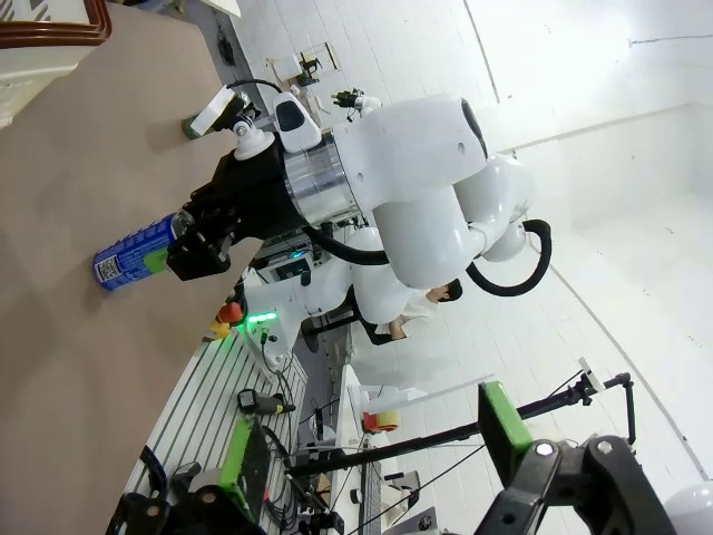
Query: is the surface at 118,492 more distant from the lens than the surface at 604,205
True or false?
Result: False.
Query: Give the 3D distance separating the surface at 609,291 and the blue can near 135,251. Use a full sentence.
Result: Measured point to point, the surface at 609,291 and the blue can near 135,251 are 4.05 metres apart.
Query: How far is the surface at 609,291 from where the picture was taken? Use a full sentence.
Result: The estimated depth of the surface at 609,291 from the camera is 3.36 metres.
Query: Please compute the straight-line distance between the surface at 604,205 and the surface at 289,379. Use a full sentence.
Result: Between the surface at 604,205 and the surface at 289,379, the distance is 4.76 metres.
